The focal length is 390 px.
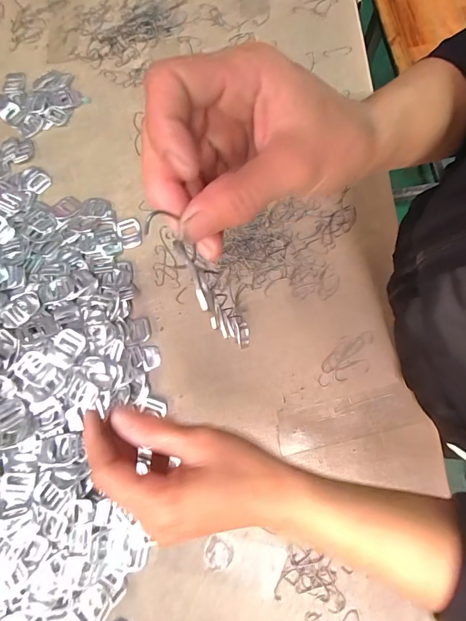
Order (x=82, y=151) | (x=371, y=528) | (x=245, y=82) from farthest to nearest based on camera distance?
(x=82, y=151) > (x=371, y=528) > (x=245, y=82)

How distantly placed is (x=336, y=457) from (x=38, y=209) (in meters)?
0.49

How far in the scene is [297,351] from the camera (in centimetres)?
46.9

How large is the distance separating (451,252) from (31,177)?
0.54 metres

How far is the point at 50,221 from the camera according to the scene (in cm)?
52.3

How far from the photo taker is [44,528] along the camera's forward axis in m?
0.43

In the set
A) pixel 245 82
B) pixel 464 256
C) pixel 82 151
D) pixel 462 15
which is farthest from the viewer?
pixel 462 15

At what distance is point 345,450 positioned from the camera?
17.49 inches

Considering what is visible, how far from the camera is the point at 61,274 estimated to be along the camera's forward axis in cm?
49.1

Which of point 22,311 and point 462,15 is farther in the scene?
point 462,15

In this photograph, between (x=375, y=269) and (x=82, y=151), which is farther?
(x=82, y=151)

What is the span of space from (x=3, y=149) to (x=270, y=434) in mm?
530

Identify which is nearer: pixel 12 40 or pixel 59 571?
pixel 59 571

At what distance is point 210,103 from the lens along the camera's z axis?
14.8cm

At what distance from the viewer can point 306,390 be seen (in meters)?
0.46

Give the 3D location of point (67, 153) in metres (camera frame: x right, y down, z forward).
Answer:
(-0.230, -0.230, 0.551)

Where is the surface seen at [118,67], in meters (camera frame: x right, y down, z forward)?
(-0.170, -0.373, 0.566)

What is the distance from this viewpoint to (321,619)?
42.4 centimetres

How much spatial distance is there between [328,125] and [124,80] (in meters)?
0.53

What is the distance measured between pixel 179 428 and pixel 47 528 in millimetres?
280

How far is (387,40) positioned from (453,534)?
87.3cm

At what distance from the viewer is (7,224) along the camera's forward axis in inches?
20.33

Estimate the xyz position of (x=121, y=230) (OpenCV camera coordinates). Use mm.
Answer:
(-142, -112, 517)
